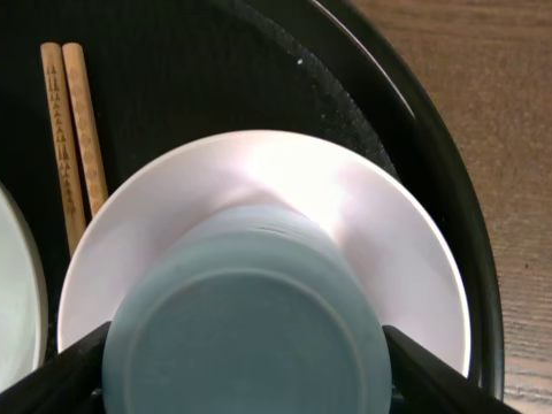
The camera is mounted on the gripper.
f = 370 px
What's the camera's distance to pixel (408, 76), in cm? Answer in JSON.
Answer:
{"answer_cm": 14.5}
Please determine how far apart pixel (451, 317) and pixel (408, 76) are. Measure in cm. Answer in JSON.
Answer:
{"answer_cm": 8.8}
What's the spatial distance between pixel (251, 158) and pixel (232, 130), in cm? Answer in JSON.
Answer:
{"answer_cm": 4.7}
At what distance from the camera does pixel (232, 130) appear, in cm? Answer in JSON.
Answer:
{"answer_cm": 16.0}
